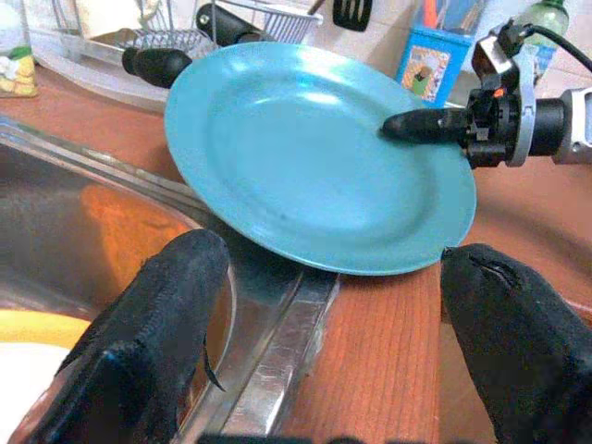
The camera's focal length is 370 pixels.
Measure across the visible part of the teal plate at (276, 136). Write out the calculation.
Real size ≈ 22.5 cm
Endpoints: (173, 85), (467, 232)
Apparent size = √((467 − 173)² + (232 − 85)²) = 329 px
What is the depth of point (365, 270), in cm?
21.4
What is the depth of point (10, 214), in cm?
30.1
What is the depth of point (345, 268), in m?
0.211
